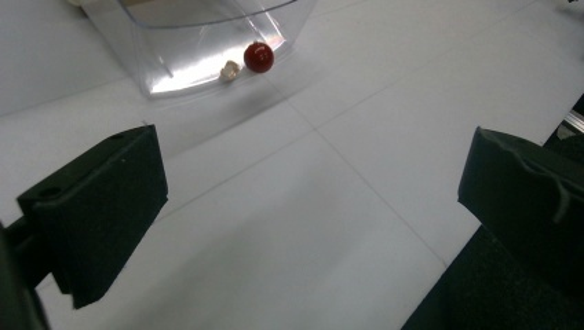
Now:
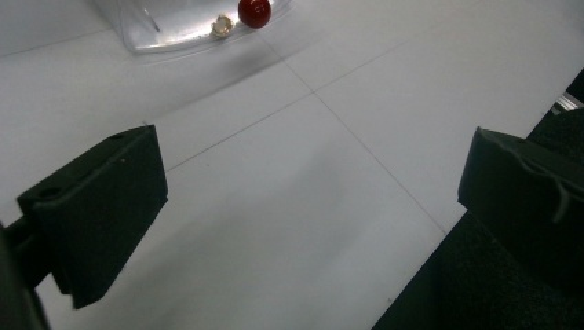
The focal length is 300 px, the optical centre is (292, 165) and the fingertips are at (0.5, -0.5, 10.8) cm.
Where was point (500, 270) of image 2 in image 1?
[508, 299]
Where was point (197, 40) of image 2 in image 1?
[207, 84]
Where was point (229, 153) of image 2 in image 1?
[235, 190]
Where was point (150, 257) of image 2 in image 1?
[158, 290]
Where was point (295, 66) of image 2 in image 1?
[298, 105]
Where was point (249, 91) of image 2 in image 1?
[254, 130]
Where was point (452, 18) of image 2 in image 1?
[449, 52]
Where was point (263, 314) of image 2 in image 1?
out of view
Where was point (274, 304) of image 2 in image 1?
out of view
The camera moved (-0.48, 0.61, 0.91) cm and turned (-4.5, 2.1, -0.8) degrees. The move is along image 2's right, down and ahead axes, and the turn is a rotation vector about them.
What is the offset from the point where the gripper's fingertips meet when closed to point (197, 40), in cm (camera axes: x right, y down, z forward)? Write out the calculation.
Same point in image 1: (207, 84)
Lens distortion: small
With the camera's turn undone = (207, 84) rotated by (4.5, -2.1, 0.8) degrees = (194, 56)
Shift in y = 56 - 40 = 16 px
Pixels from centre = 56 - 165 = -109 px
Depth = (focal length × move down - pixels from centre × move ahead) / shift = (300 × 0.61 - (-109) × 0.91) / 16 = (183 - (-99.19)) / 16 = 282.19 / 16 = 17.6 cm
Right of the camera = (x - centre x) × depth / focal length = (197 - 292) × 17.6 / 300 = -5.6 cm
Down from the camera = (y - centre y) × depth / focal length = (40 - 165) × 17.6 / 300 = -7.3 cm
From the fingertips = (right, down, depth) - fingertips = (-5.6, -7.3, 17.6) - (0.5, -0.5, 10.8) = (-6.1, -6.8, 6.8) cm
Between the fingers? no
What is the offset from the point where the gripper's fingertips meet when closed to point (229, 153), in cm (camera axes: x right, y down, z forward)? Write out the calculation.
Same point in image 1: (235, 190)
Lens distortion: small
With the camera's turn undone = (235, 190) rotated by (4.5, -2.1, 0.8) degrees = (224, 166)
Shift in y = 166 - 153 = 13 px
Pixels from centre = 166 - 165 = 1 px
Depth = (focal length × move down - pixels from centre × move ahead) / shift = (300 × 0.61 - 1 × 0.91) / 13 = (183 - 0.91) / 13 = 182.09 / 13 = 14.0 cm
Right of the camera = (x - centre x) × depth / focal length = (229 - 292) × 14.0 / 300 = -2.9 cm
Down from the camera = (y - centre y) × depth / focal length = (153 - 165) × 14.0 / 300 = -0.6 cm
From the fingertips = (right, down, depth) - fingertips = (-2.9, -0.6, 14.0) - (0.5, -0.5, 10.8) = (-3.4, -0.1, 3.2) cm
Between the fingers? no
